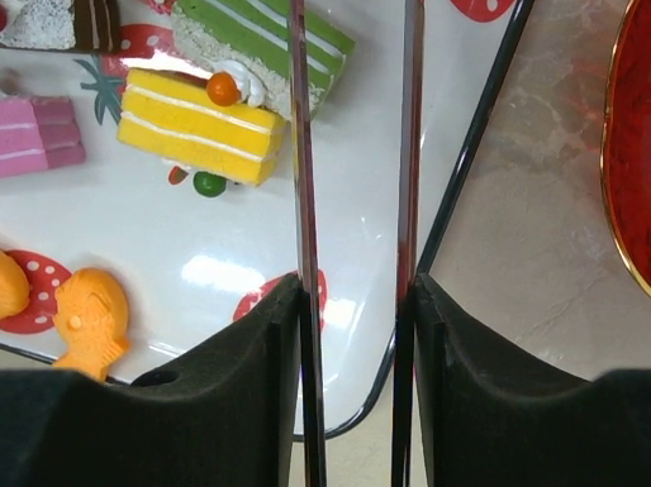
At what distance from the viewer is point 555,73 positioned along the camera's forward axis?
0.214 meters

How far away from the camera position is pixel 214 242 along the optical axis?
0.256 m

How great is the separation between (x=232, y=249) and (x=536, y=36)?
17.5 cm

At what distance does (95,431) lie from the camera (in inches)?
1.64

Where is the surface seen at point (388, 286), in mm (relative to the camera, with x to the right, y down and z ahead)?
(32, 21, 249)

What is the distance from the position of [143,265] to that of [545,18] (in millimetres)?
227

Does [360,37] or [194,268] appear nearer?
[360,37]

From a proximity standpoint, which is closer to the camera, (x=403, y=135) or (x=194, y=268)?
(x=403, y=135)

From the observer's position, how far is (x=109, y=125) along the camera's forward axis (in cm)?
24.5

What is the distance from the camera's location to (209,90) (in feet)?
0.645

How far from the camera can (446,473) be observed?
9.0cm

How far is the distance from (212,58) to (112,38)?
59 mm

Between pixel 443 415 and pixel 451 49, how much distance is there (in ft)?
0.562

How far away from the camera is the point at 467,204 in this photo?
0.237 metres

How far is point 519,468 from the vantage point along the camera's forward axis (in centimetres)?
5.5

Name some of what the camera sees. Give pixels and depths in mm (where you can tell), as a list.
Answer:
- long metal tweezers (300, 175)
- green cake (265, 36): 190 mm
- yellow cake (202, 124): 211 mm

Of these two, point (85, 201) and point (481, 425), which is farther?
point (85, 201)

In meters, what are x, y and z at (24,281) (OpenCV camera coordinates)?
(-0.154, 0.019, 0.266)
